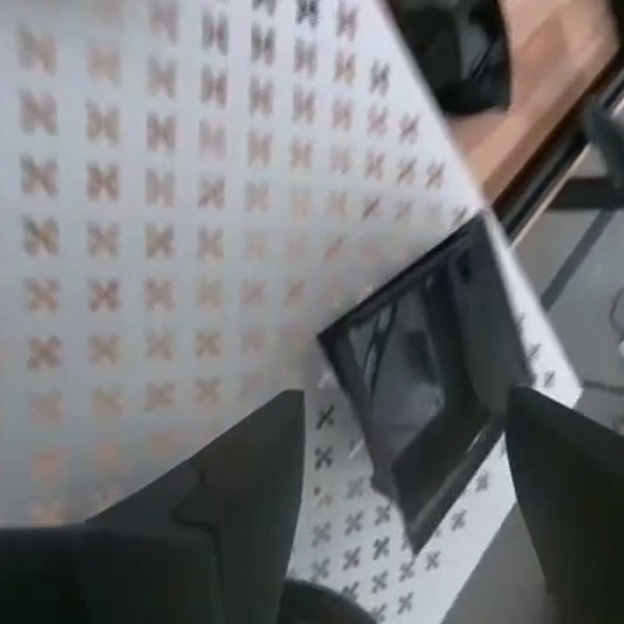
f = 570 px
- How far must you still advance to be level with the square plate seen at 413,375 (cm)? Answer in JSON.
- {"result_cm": 2.8}
